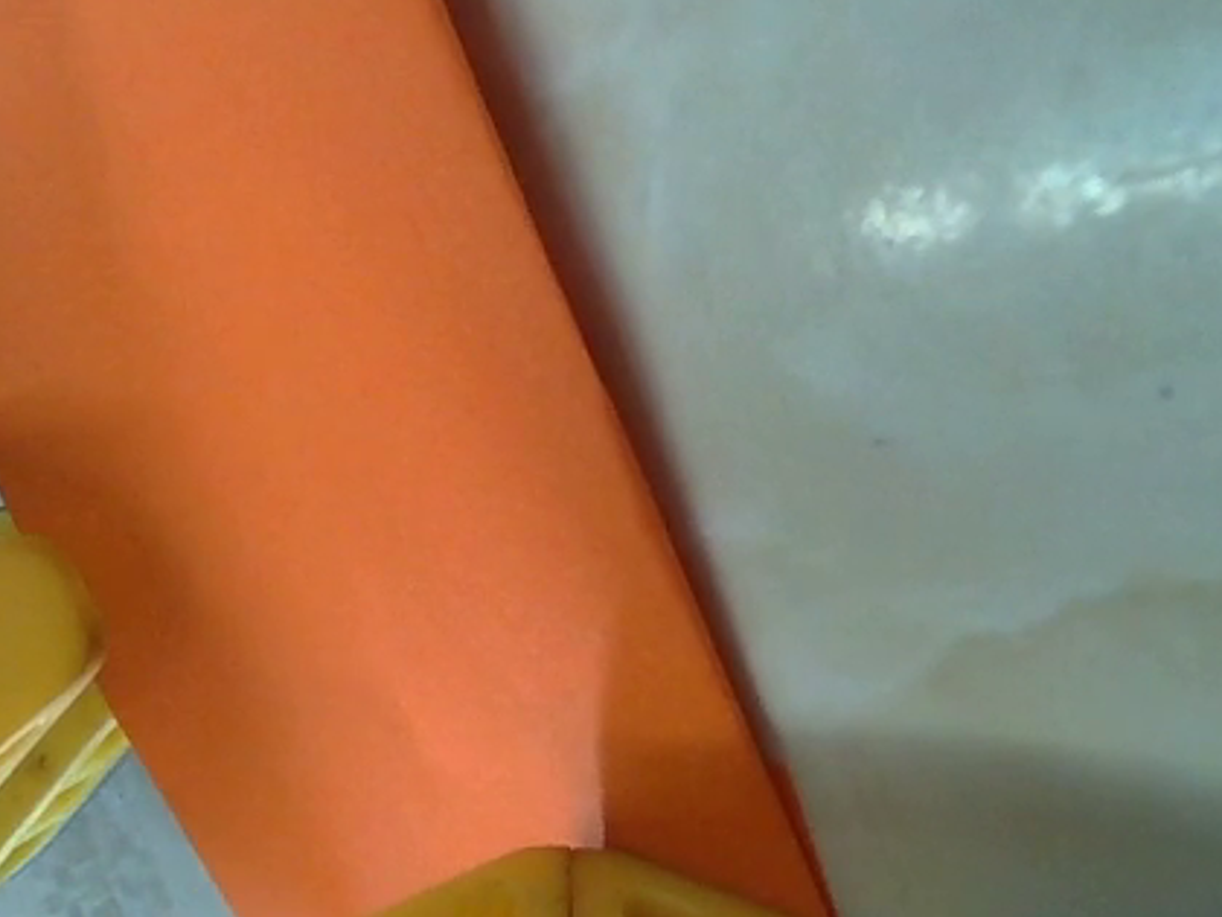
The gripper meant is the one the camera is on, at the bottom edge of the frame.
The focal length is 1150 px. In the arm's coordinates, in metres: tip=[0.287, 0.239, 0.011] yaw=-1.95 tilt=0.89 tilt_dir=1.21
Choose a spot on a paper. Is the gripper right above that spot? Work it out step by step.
Paper: at (225, 409)
Where the gripper would land: (609, 888)
Gap right in the picture ≈ -0.042 m
Gap up in the picture ≈ 0.032 m
Picture right, in the arm's axes = (cos(yaw), sin(yaw)) = (cos(-1.95), sin(-1.95)) = (-0.370, -0.929)
Picture up, in the arm's axes = (-sin(yaw), cos(yaw)) = (0.929, -0.370)
Move = gap right × picture right + gap up × picture up = -0.042 × (-0.370, -0.929) + 0.032 × (0.929, -0.370) = (0.045, 0.027) m
Target = tip + move = (0.287, 0.239) + (0.045, 0.027) = (0.332, 0.266) m
Length of the move = √(0.045² + 0.027²) = 0.052 m
Lined up (within 0.02 m)? 0.052 ≥ 0.02, so no
